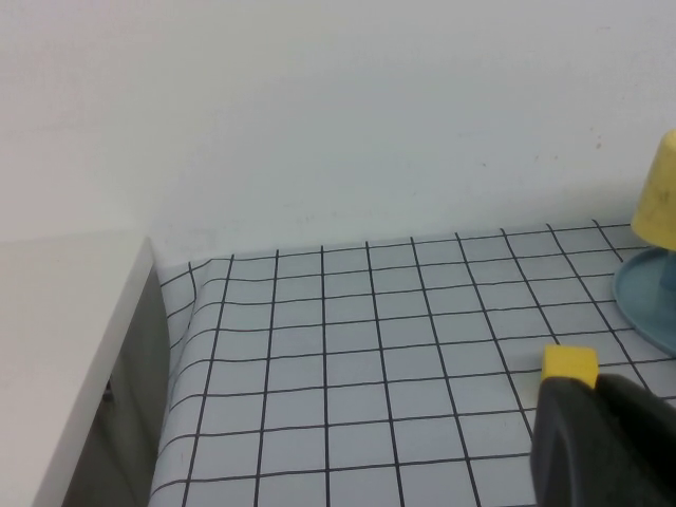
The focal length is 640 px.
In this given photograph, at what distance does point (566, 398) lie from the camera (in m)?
0.104

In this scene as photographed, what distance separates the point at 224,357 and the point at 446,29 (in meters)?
0.364

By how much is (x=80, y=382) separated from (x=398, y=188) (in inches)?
14.49

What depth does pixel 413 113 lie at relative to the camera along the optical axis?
644 millimetres

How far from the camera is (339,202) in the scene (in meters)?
0.701

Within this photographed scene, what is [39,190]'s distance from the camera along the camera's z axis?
0.681 m

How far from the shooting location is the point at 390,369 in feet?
1.800

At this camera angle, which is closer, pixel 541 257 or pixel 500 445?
pixel 500 445

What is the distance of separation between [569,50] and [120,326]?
499mm

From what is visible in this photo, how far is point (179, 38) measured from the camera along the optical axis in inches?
23.33

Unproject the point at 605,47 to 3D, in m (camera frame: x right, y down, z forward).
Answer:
(0.251, -0.202, 0.614)

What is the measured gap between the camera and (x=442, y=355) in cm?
55.9

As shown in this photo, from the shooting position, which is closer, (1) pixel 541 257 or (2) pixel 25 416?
(2) pixel 25 416

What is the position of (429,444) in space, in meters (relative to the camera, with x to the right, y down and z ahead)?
(0.066, 0.137, 0.477)

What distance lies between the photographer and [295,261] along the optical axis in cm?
71.0

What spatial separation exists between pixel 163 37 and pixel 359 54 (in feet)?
0.593
